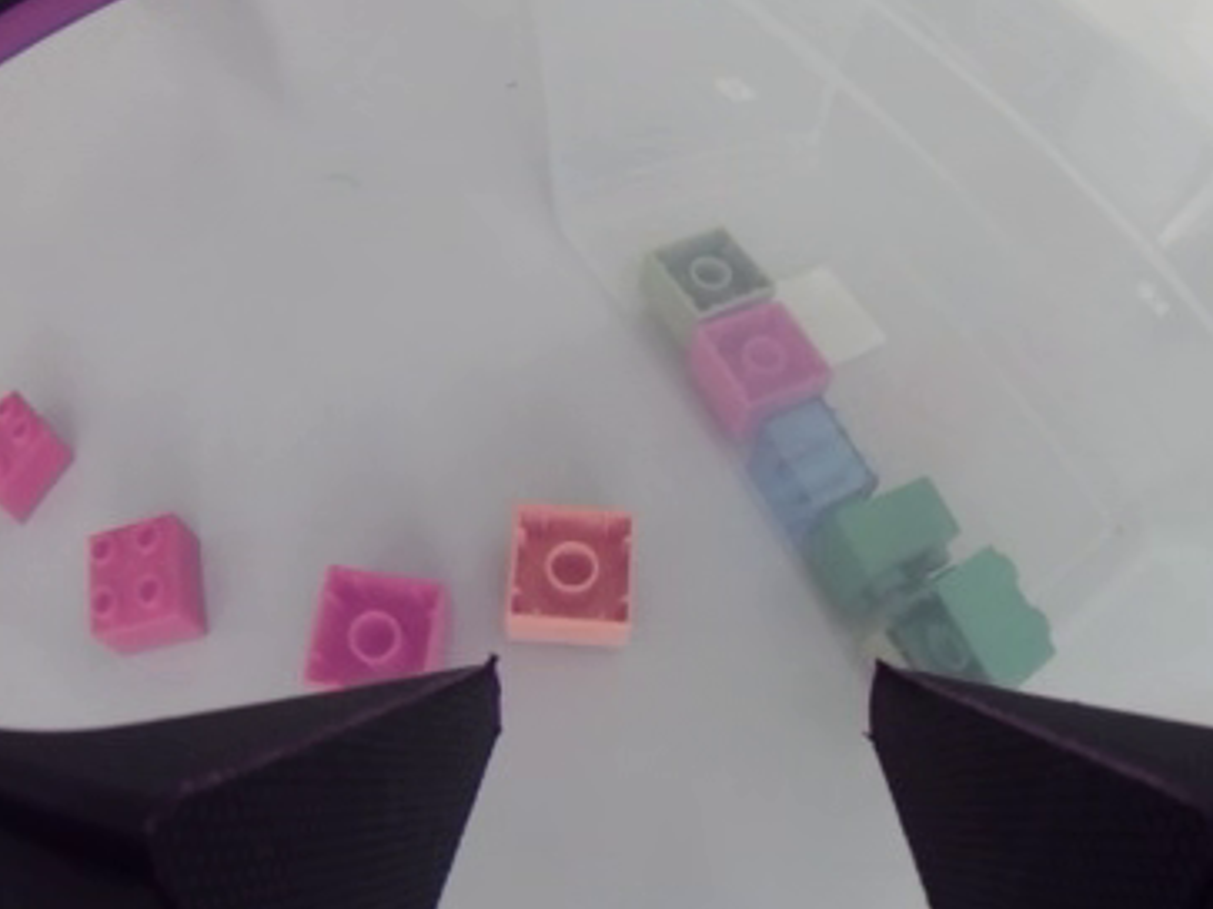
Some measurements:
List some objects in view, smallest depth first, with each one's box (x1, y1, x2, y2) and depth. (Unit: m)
- pink toy block: [87, 515, 207, 655], 0.164 m
- pink toy block: [304, 565, 448, 688], 0.175 m
- pink toy block: [505, 505, 632, 645], 0.193 m

